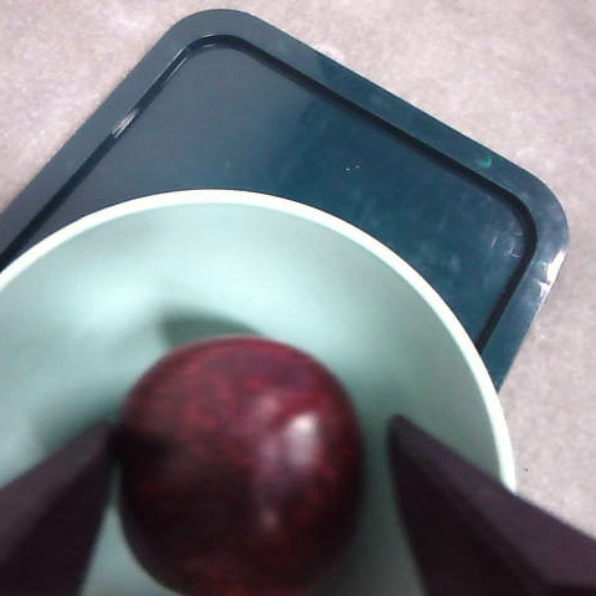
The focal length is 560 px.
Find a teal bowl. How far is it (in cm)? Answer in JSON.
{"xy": [96, 309], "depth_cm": 14.7}
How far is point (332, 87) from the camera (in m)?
0.209
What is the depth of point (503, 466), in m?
0.112
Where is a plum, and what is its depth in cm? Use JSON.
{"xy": [241, 466], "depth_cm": 10.5}
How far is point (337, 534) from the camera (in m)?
0.110
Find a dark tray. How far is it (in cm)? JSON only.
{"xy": [344, 150], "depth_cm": 20.4}
